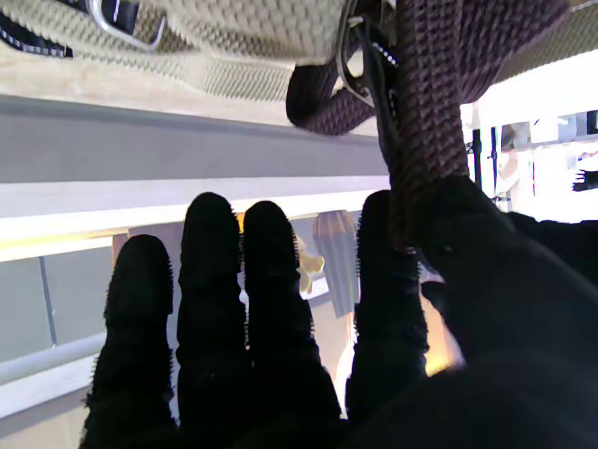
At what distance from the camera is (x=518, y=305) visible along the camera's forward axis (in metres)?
0.062

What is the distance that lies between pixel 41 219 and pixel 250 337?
0.323 m

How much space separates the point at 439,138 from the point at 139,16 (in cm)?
14.7

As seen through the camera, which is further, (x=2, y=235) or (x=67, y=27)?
(x=2, y=235)

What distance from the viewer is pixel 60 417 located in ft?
1.034

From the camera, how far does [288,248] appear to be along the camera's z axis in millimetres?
111

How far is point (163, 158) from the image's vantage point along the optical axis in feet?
1.398

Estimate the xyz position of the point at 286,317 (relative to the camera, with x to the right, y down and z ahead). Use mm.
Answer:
(-4, 27, 104)

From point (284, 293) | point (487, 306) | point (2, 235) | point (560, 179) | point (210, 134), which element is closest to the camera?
point (487, 306)

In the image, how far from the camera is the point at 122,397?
0.286 feet

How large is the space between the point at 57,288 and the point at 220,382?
0.321 metres

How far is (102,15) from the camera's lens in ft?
0.474

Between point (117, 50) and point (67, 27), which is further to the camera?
point (117, 50)

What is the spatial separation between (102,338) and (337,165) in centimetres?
49.6

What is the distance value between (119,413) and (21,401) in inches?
12.29

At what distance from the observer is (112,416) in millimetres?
83

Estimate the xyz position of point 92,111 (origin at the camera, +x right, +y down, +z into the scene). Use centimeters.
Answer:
(-22.5, -12.3, 37.2)

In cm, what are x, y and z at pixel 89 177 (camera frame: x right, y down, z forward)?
(-22.0, -4.9, 36.1)

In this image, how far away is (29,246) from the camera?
315 mm

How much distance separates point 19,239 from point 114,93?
0.163 m

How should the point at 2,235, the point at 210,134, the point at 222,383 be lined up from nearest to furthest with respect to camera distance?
1. the point at 222,383
2. the point at 2,235
3. the point at 210,134

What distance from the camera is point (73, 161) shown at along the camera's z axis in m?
0.352

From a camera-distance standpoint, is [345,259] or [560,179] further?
[560,179]
